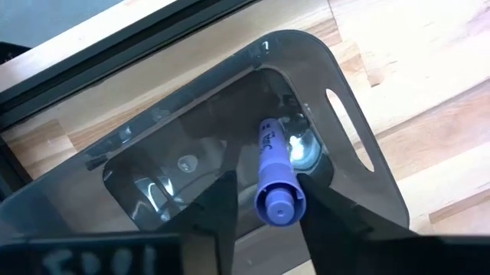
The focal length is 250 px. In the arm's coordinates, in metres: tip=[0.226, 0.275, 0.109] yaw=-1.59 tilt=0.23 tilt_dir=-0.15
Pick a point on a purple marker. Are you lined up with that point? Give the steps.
Purple marker: at (279, 198)
Spot straight below the gripper: (270, 182)
Offset right in the picture ≈ 0.000 m
Offset up in the picture ≈ 0.004 m
Picture right, in the arm's axes = (cos(yaw), sin(yaw)) = (cos(-1.59), sin(-1.59)) = (-0.019, -1.000)
Picture up, in the arm's axes = (-sin(yaw), cos(yaw)) = (1.000, -0.019)
Move = offset right * picture right + offset up * picture up = 0.000 * (-0.019, -1.000) + 0.004 * (1.000, -0.019) = (0.004, 0.000) m
New position = tip + move = (0.226, 0.275) + (0.004, 0.000) = (0.230, 0.275) m
Distance to move = sqrt(0.004^2 + 0.000^2) = 0.004 m
Lined up (within 0.02 m)? 0.004 < 0.02, so yes
